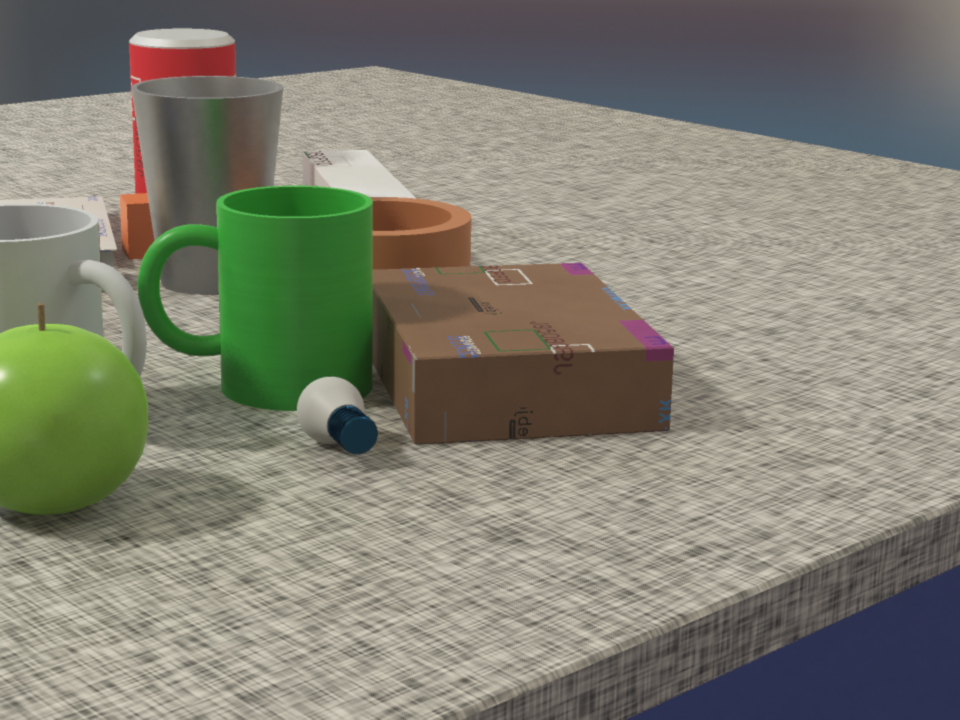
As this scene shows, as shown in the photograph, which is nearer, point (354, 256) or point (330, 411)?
point (330, 411)

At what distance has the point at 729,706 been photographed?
229.7 centimetres

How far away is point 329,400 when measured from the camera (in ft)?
2.48

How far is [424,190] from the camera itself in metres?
1.29

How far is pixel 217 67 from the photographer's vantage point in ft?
3.69

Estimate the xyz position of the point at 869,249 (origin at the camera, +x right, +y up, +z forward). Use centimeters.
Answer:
(24.6, 7.0, 113.7)

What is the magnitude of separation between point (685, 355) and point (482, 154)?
1.799 ft

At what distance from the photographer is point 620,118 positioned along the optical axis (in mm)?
1600

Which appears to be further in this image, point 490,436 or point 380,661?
point 490,436

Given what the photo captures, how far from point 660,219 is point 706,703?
1230 mm

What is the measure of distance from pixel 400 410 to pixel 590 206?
1.545 feet

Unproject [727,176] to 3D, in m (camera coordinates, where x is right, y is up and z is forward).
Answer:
(0.187, 0.138, 1.355)

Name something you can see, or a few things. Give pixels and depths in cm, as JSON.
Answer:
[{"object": "mug", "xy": [278, 291], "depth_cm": 79.8}, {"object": "bulb", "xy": [336, 415], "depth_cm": 74.9}]

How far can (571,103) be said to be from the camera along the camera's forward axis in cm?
167.7

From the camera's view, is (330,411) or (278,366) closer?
(330,411)

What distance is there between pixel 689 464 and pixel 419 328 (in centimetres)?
13.8

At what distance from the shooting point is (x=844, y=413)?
82.5cm

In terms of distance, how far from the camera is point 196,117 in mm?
962
